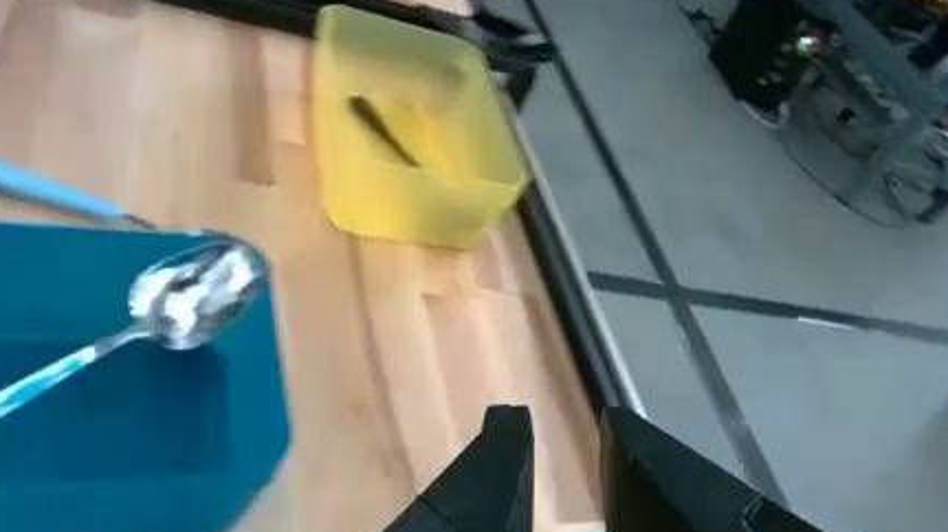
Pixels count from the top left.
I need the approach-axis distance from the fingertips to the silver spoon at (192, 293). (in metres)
Around 0.204 metres forward.
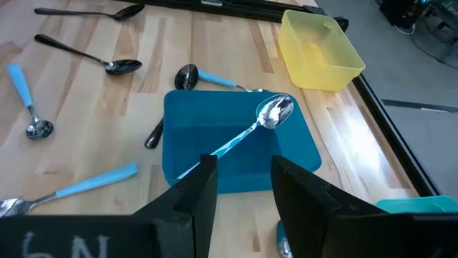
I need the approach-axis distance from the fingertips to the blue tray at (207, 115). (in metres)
Around 0.231 metres forward.
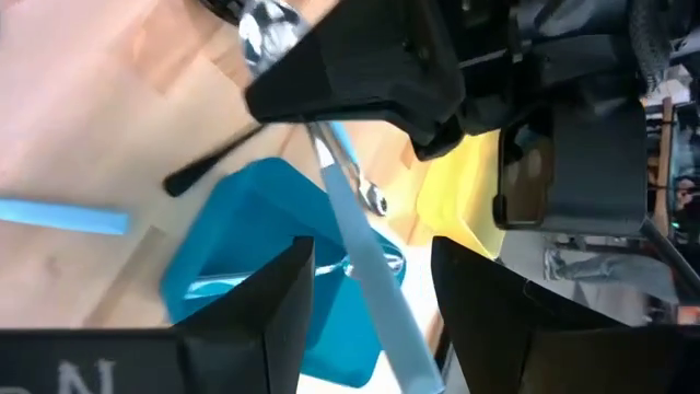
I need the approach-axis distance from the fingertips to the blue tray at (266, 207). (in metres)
Around 0.186 metres forward.
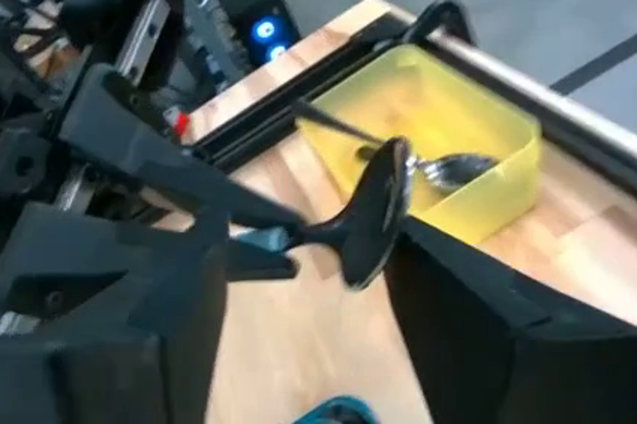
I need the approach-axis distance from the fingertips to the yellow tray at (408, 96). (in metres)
Around 0.371 metres forward.
